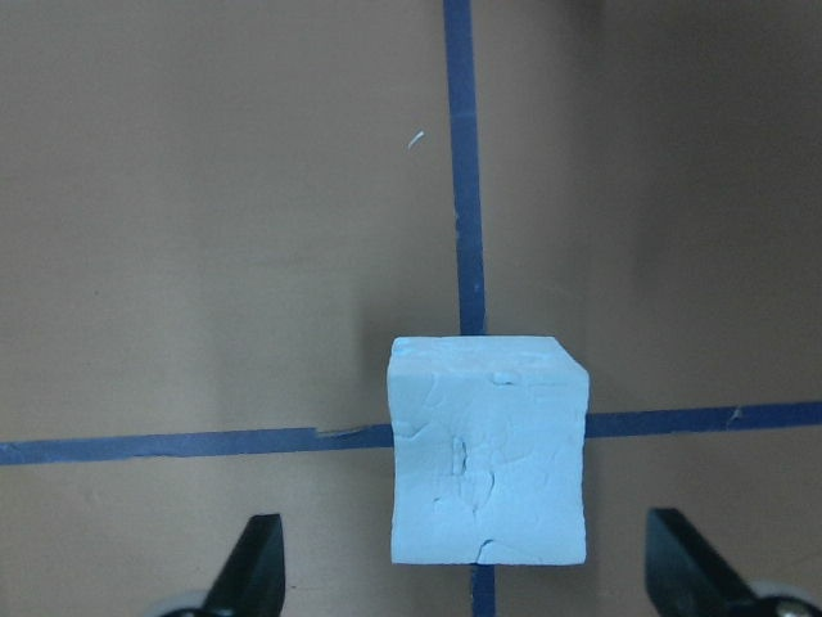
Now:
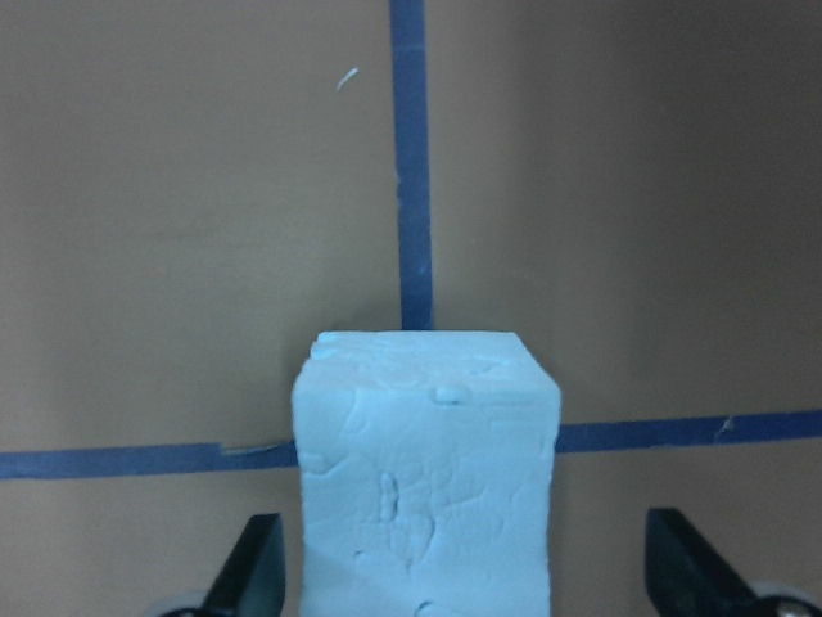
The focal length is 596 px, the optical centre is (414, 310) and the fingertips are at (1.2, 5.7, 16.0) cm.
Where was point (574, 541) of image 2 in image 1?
[608, 512]
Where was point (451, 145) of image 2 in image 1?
[498, 189]
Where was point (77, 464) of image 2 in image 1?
[210, 444]
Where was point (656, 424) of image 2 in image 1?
[675, 413]
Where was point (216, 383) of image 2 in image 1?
[313, 379]
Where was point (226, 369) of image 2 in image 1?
[321, 368]
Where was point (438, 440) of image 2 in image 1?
[496, 412]
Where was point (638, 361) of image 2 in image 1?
[657, 359]
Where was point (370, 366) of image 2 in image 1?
[441, 359]
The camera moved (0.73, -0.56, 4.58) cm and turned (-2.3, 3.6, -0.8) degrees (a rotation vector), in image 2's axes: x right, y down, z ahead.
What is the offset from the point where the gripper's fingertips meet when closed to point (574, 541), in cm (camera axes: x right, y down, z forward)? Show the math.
Match in image 1: (608, 512)
Lens distortion: small
With the camera's turn undone = (608, 512) rotated by (2.3, -3.6, 0.8) degrees = (563, 485)
Parallax in y = 485 - 541 = -56 px
Pixels from centre = 485 - 310 = 175 px
Depth = (focal length × move down - pixels from centre × move ahead) / parallax = (596 × (-0.56) - 175 × 4.58) / (-56) = (-333.76 - 801.5) / (-56) = -1135.26 / (-56) = 20.3 cm
Right of the camera = (x - centre x) × depth / focal length = (574 - 414) × 20.3 / 596 = 5.4 cm
Down from the camera = (y - centre y) × depth / focal length = (541 - 310) × 20.3 / 596 = 7.9 cm
From the fingertips = (right, down, depth) - fingertips = (5.4, 7.9, 20.3) - (1.2, 5.7, 16.0) = (4.2, 2.2, 4.3) cm
Between the fingers? no
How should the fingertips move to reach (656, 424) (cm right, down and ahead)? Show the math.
Match in image 1: (675, 413)
Lens distortion: small
With the camera's turn undone = (675, 413) rotated by (2.3, -3.6, 0.8) degrees = (629, 390)
Parallax in y = 390 - 424 = -34 px
Pixels from centre = 390 - 310 = 80 px
Depth = (focal length × move down - pixels from centre × move ahead) / parallax = (596 × (-0.56) - 80 × 4.58) / (-34) = (-333.76 - 366.4) / (-34) = -700.16 / (-34) = 20.6 cm
Right of the camera = (x - centre x) × depth / focal length = (656 - 414) × 20.6 / 596 = 8.4 cm
Down from the camera = (y - centre y) × depth / focal length = (424 - 310) × 20.6 / 596 = 3.9 cm
From the fingertips = (right, down, depth) - fingertips = (8.4, 3.9, 20.6) - (1.2, 5.7, 16.0) = (7.2, -1.8, 4.6) cm
Between the fingers? no
